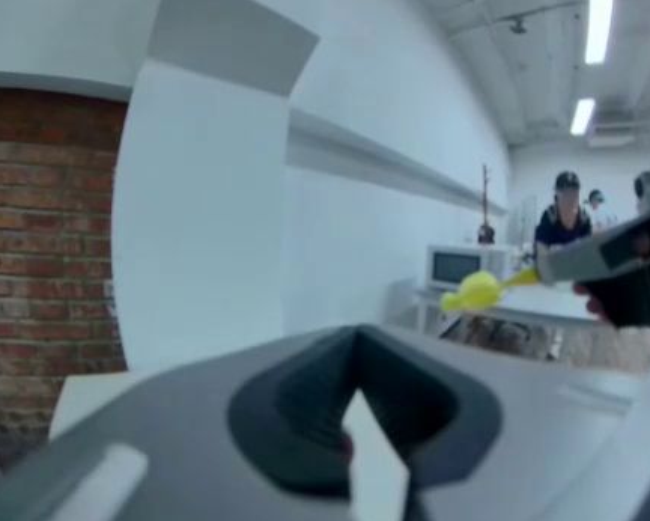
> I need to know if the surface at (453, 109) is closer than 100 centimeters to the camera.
no
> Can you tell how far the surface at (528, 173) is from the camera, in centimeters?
approximately 352 centimeters
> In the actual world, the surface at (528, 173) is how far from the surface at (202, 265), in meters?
approximately 5.83 meters
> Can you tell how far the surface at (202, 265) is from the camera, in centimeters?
approximately 52 centimeters
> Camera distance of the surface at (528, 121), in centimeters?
approximately 271 centimeters
